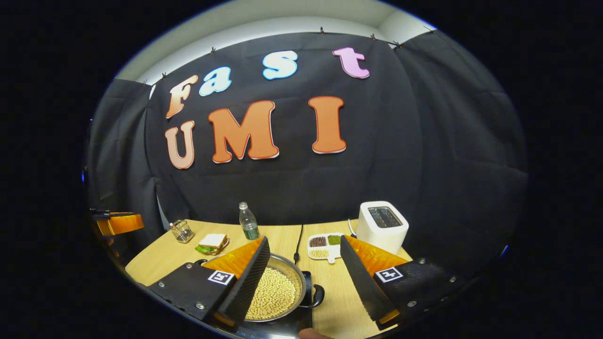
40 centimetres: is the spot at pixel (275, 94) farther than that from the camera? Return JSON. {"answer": true}
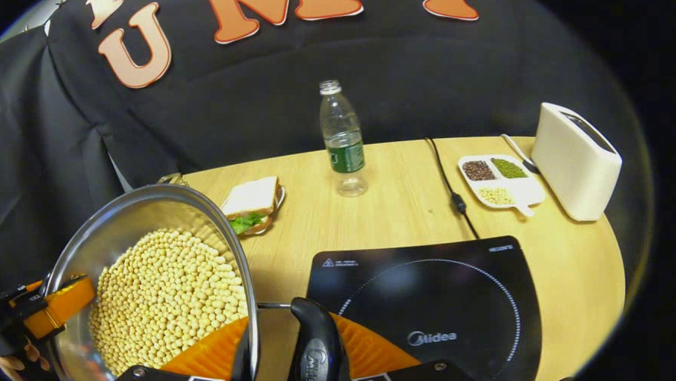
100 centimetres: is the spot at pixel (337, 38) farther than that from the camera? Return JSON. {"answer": false}
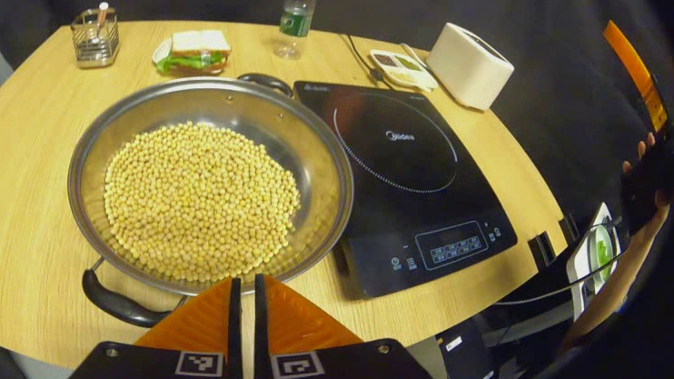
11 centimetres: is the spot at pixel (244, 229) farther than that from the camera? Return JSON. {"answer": true}
